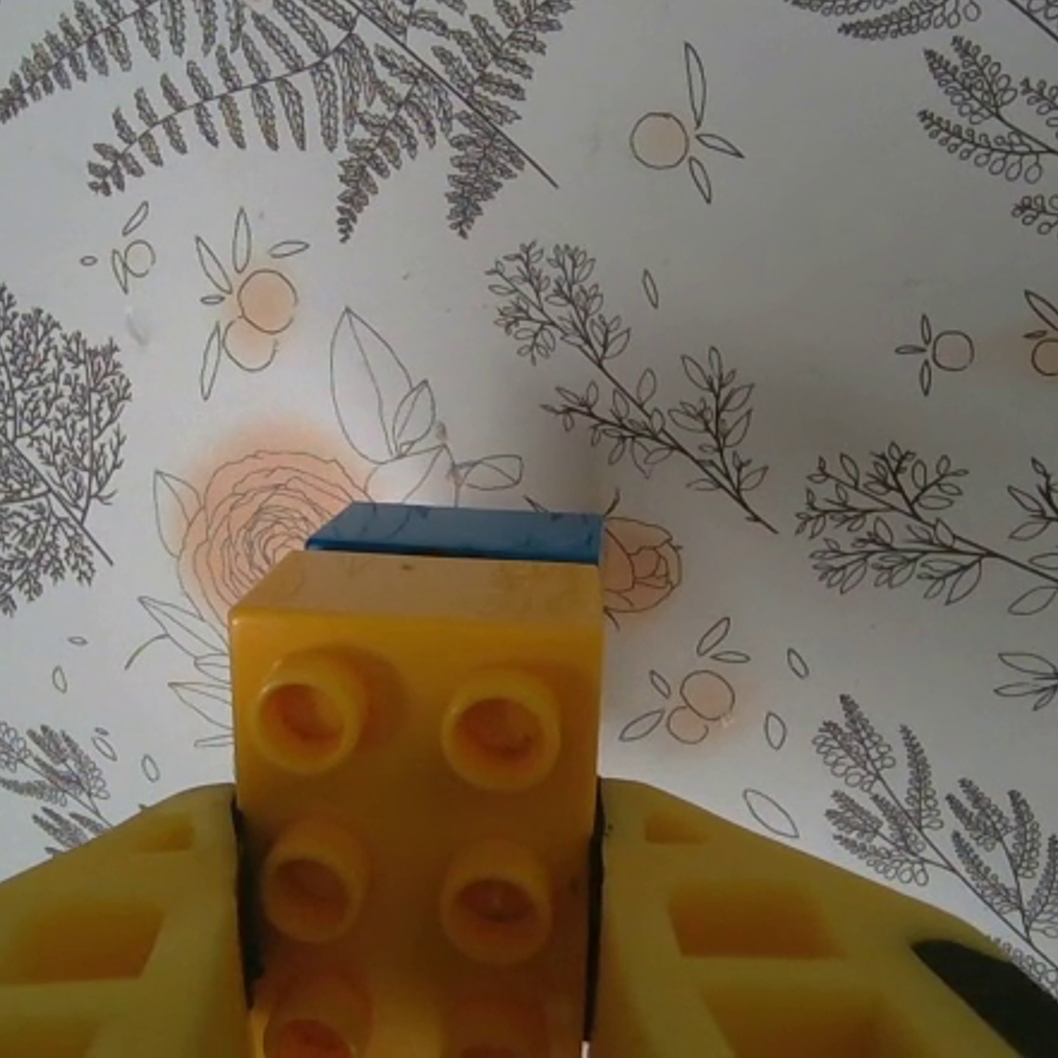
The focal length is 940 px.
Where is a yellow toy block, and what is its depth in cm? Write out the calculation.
Pixel: (415, 697)
Edges: (240, 804), (594, 804)
Size in pixels = 594 - 240 = 354 px
Real size: about 3.1 cm
Depth = focal length * real size / size in pixels = 940 * 3.1 / 354 = 8.2 cm
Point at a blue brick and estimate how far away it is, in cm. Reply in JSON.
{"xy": [393, 530], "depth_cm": 11.2}
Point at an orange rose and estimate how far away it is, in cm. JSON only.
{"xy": [266, 501], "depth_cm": 16.5}
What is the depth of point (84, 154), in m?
0.160
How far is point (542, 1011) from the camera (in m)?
0.081
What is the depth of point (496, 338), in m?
0.150
